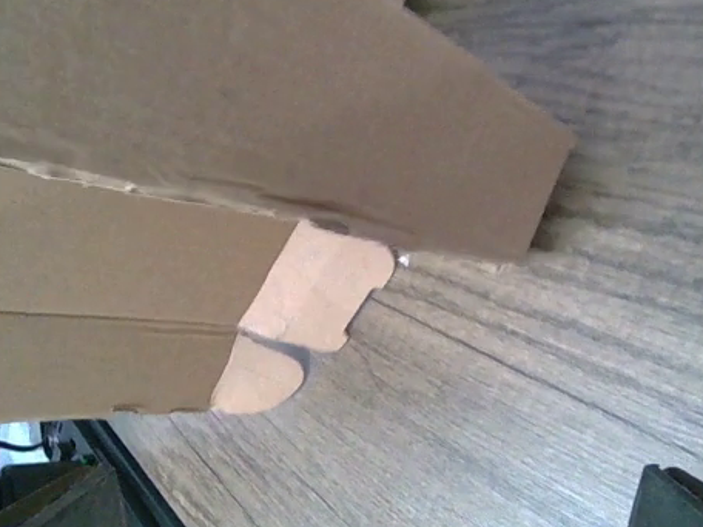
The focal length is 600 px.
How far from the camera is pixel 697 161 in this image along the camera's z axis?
0.179 metres

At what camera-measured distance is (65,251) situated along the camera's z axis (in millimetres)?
198

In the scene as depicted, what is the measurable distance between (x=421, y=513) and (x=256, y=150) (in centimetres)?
17.8

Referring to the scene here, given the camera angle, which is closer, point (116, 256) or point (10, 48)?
point (10, 48)

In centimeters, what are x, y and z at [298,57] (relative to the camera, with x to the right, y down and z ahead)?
(-1.0, -3.7, 11.1)

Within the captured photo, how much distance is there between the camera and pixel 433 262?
25.1 centimetres

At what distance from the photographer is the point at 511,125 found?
0.535ft

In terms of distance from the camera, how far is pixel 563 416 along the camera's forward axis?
198 mm

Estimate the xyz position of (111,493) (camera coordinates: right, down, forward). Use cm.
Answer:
(-3.7, 3.6, 9.2)

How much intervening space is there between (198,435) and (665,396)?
0.917 feet

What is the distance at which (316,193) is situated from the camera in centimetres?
12.8

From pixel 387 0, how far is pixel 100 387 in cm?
18.9

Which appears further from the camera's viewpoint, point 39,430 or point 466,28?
point 39,430

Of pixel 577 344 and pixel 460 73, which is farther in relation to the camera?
pixel 577 344

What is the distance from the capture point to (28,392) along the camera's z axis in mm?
217

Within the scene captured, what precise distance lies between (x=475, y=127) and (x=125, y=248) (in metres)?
0.129

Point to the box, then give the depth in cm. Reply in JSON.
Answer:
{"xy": [188, 100], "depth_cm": 10.1}

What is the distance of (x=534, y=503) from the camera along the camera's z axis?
20.1 centimetres
